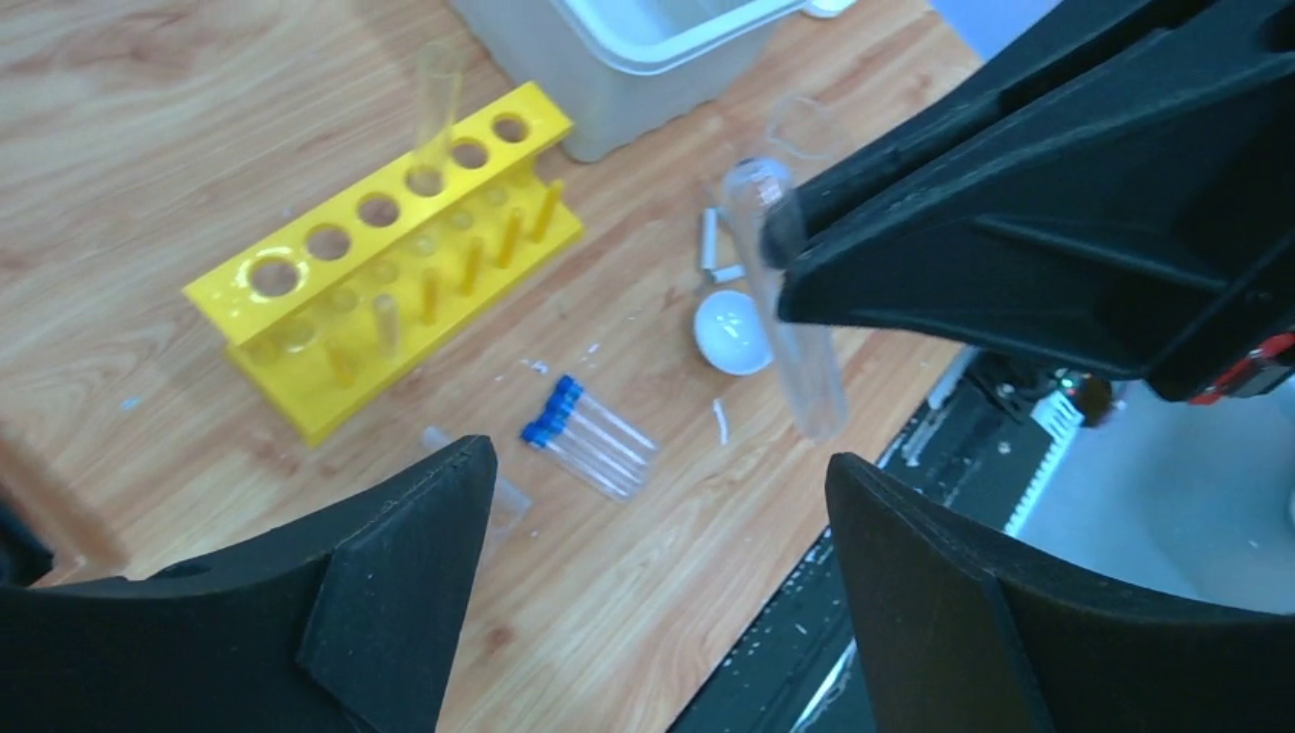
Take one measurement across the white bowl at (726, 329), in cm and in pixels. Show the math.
True size ≈ 6.5 cm
Edge pixels: (714, 292), (743, 374)
Apparent size = sqrt((743 - 714)^2 + (374 - 292)^2) = 87 px
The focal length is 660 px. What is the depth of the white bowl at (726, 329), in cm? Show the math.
Depth = focal length * true size / apparent size = 660 * 6.5 / 87 = 49.3 cm
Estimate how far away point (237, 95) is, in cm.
43.7
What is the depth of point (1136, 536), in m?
0.58
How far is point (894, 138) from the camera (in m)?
0.12
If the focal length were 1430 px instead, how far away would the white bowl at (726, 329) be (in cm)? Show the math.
Depth = focal length * true size / apparent size = 1430 * 6.5 / 87 = 106.8 cm
